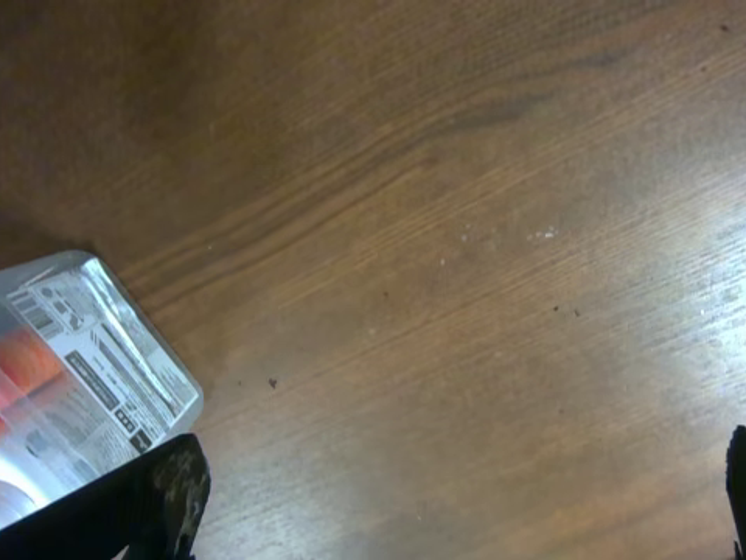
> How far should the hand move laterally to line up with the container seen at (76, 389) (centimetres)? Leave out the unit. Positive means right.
-16.0
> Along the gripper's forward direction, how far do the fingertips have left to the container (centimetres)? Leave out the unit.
10.2
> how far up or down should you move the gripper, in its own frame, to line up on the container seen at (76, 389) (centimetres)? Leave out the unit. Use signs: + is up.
-6.1
